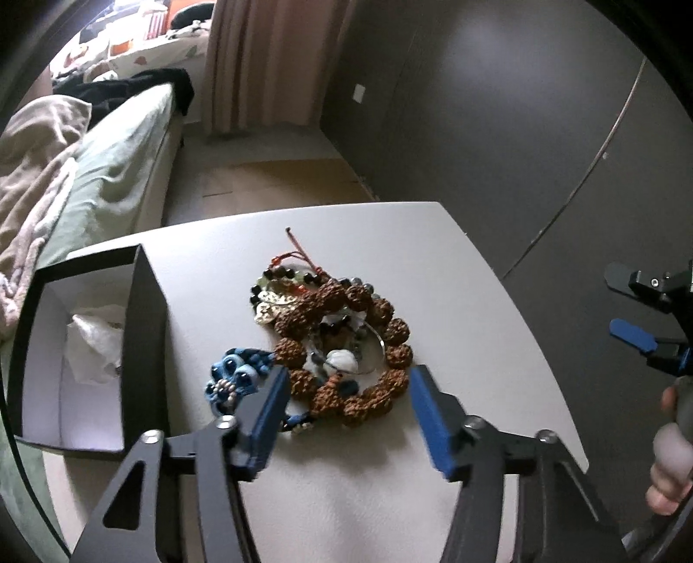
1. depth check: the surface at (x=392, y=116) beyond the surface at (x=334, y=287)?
yes
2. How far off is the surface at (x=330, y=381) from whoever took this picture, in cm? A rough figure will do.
14 cm
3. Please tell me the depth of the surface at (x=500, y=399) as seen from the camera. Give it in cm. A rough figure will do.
18 cm
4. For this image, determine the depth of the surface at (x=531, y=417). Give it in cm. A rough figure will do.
17 cm
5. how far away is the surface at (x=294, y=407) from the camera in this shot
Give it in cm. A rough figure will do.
15 cm
